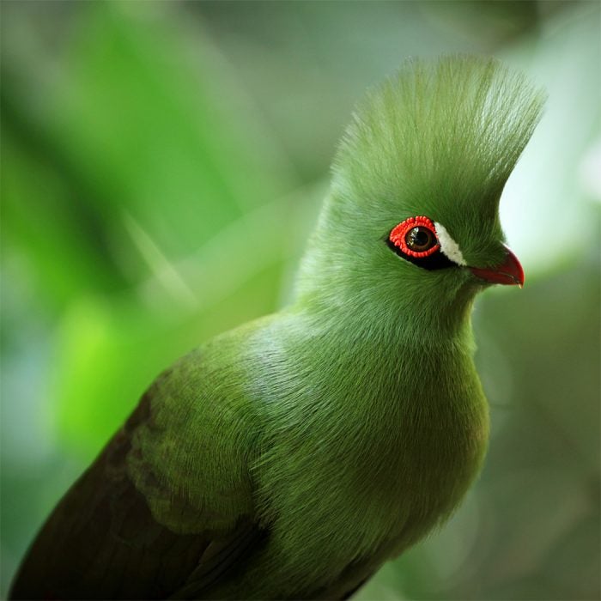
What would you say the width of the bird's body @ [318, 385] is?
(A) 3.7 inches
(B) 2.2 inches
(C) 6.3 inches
(A) 3.7 inches
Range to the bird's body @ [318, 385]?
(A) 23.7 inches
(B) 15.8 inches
(B) 15.8 inches
